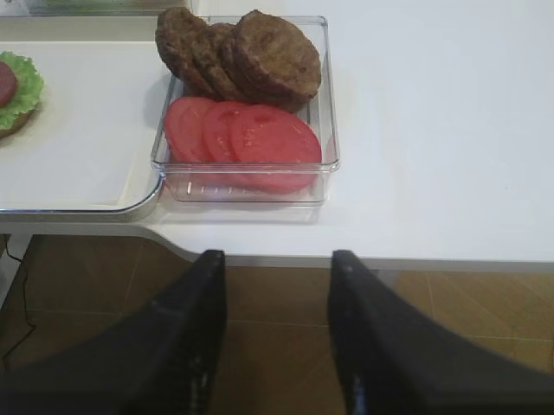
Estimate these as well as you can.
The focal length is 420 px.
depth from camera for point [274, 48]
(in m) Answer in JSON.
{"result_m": 0.369}

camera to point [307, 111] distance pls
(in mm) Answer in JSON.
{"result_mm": 386}

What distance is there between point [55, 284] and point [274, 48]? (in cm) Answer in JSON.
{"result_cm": 116.9}

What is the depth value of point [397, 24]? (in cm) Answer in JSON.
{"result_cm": 48.3}

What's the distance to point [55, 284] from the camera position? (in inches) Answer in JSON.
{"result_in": 49.4}

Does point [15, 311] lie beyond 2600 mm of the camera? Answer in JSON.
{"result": false}

